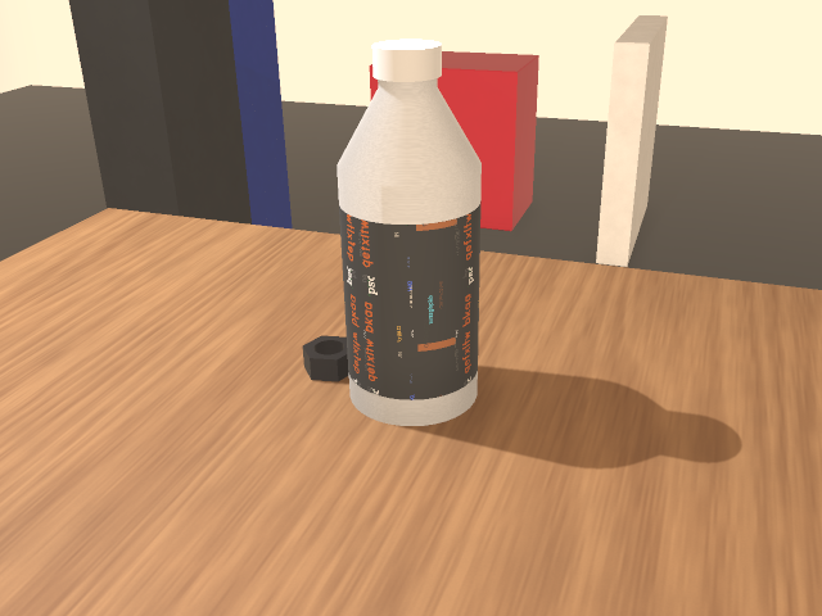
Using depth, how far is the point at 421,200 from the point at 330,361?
12.1 cm
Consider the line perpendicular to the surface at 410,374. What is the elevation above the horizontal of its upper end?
0°
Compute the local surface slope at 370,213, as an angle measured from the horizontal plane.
90°
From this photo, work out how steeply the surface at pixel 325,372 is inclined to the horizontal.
90°
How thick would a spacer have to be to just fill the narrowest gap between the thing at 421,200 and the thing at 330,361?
0.4 cm
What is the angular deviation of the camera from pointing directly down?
64°
